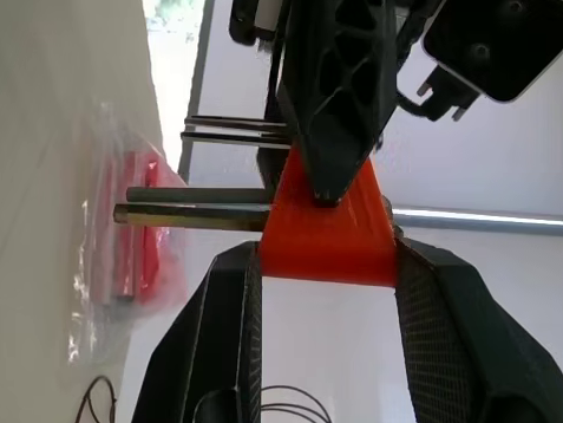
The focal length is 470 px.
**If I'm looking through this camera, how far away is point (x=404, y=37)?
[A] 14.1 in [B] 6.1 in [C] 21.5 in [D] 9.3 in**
B

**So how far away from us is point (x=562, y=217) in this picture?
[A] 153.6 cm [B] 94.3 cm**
B

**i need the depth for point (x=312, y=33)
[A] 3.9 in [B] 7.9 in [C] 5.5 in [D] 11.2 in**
A

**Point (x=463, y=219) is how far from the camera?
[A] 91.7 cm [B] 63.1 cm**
A

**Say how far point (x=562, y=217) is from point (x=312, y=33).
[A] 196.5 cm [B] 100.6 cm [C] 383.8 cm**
B

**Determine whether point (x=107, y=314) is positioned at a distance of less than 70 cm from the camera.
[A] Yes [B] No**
A

